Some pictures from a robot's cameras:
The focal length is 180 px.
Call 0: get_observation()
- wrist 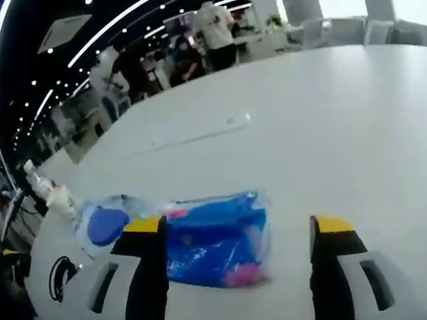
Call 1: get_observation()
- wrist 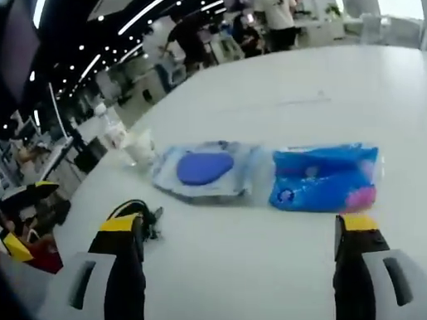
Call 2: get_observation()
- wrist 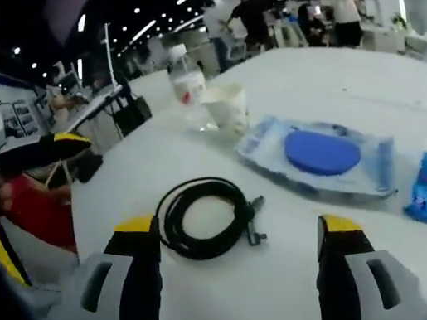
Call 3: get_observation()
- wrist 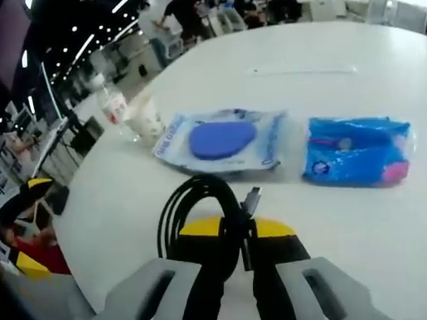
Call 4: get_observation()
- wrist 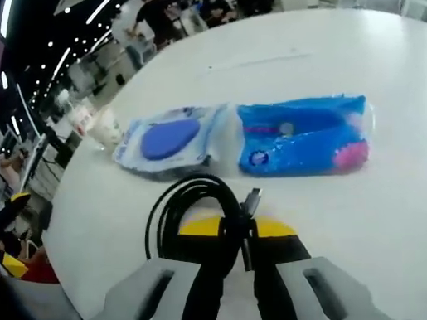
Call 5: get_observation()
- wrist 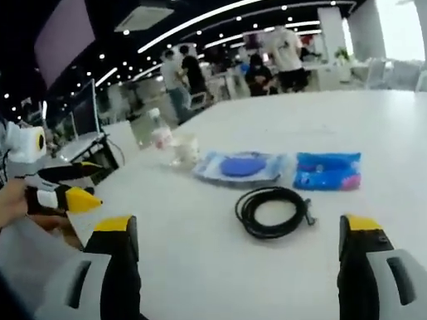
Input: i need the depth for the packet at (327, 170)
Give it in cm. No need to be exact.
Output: 28 centimeters
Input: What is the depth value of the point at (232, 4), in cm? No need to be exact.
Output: 282 centimeters
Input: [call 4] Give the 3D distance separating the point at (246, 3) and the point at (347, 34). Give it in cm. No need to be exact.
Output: 222 centimeters
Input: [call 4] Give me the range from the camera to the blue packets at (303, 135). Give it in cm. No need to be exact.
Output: 15 centimeters
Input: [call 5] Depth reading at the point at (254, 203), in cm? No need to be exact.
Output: 29 centimeters
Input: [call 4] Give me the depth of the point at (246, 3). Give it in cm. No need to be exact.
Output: 163 centimeters
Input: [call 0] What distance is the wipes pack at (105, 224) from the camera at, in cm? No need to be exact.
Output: 24 centimeters
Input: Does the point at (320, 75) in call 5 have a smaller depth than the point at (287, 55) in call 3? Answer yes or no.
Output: no
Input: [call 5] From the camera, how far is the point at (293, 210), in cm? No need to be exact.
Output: 26 centimeters
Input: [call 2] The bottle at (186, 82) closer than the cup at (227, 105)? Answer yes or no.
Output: no
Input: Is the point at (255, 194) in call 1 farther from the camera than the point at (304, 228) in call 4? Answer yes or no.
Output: yes
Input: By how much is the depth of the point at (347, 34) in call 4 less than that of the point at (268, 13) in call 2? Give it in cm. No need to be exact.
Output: 184 centimeters
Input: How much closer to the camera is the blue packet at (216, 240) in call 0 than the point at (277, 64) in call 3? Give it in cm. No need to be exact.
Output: 21 centimeters
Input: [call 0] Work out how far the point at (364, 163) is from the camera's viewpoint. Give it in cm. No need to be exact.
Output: 15 centimeters
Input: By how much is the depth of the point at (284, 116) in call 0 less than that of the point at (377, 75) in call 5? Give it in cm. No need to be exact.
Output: 106 centimeters
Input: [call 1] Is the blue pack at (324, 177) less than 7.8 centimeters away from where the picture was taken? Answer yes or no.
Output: no
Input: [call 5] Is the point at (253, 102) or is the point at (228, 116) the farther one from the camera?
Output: the point at (253, 102)
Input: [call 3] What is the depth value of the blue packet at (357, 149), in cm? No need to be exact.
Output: 15 centimeters
